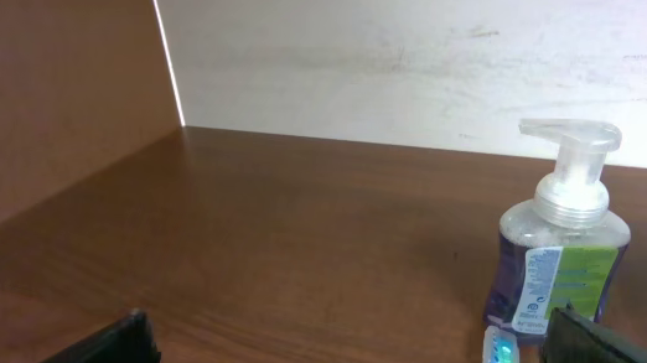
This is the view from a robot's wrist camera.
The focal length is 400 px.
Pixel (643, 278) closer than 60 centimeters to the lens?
Yes
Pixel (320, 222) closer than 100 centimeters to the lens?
Yes
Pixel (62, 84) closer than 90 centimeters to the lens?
Yes
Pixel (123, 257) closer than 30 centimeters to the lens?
No
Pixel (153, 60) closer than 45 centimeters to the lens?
No
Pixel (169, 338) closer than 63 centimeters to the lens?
Yes
